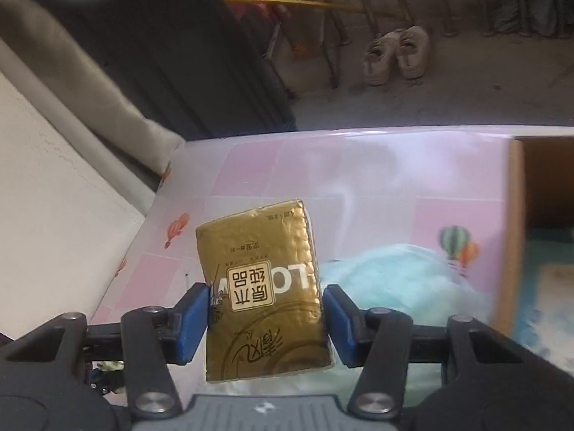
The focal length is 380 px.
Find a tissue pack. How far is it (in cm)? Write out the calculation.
Pixel: (261, 291)
Endpoints: (245, 211), (269, 375)
Span in pixels = √((269 - 245)² + (375 - 211)²) = 166 px
Real span ≈ 5.9 cm
Depth = focal length · real span / span in pixels = 380 · 5.9 / 166 = 13.5 cm
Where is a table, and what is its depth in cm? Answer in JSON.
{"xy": [360, 170], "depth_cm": 44.4}
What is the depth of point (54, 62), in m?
0.470
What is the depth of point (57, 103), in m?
0.484
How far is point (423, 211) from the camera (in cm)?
37.0
